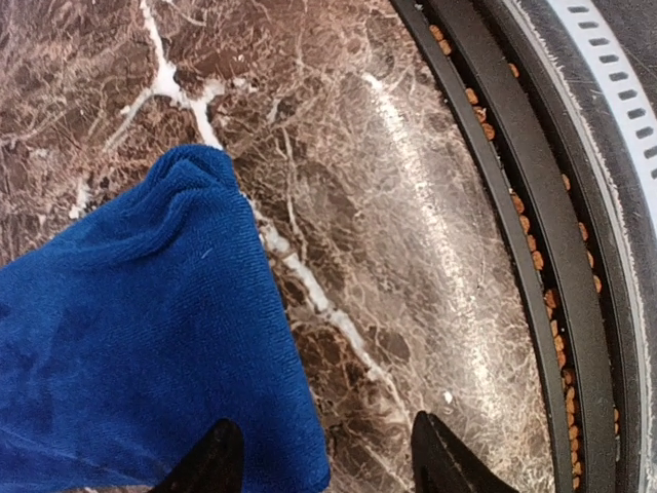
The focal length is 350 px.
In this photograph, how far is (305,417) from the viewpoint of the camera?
4.30 inches

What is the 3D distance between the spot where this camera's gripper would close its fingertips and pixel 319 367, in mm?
38

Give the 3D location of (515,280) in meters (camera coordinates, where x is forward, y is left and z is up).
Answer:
(0.126, -0.079, -0.013)

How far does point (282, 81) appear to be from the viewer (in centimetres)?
13.7

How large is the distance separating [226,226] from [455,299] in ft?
0.291

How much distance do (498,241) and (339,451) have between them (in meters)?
0.106

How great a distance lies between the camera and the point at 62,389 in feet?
0.400

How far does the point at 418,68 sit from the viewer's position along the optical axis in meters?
0.134

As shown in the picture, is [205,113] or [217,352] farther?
[205,113]

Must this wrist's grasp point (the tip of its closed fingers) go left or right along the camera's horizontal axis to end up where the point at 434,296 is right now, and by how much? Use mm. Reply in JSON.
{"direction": "right", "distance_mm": 41}

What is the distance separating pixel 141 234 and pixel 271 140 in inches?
2.49

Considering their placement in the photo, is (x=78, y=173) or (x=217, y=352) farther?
(x=78, y=173)

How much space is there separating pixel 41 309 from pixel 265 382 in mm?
111

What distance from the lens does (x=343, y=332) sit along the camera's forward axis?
0.425 feet

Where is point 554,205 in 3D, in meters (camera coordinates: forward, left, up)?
(0.127, -0.100, 0.018)

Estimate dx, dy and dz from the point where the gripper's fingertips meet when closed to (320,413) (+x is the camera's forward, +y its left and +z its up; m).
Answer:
(0.036, 0.002, -0.011)

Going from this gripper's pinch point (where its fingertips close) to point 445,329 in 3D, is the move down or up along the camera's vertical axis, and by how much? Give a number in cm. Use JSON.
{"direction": "up", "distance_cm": 2.3}

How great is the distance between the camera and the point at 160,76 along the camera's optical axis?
141 millimetres

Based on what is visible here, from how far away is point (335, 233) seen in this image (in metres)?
0.132

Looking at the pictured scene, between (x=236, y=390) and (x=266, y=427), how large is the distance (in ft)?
0.055

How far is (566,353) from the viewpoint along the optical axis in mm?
124

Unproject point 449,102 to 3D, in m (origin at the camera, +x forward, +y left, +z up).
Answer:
(0.132, -0.054, 0.061)

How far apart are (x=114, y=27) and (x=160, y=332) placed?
0.541 ft

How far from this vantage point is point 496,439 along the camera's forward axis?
0.123 metres
